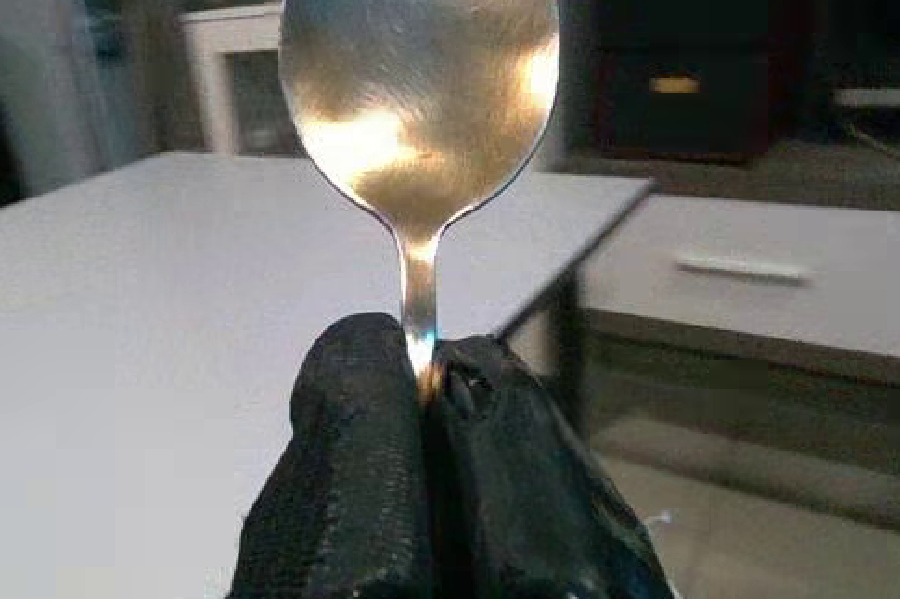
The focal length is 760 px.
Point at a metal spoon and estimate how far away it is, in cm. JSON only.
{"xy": [422, 32], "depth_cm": 11.0}
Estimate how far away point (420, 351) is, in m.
0.101
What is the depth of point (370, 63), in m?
0.111
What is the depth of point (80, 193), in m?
0.930
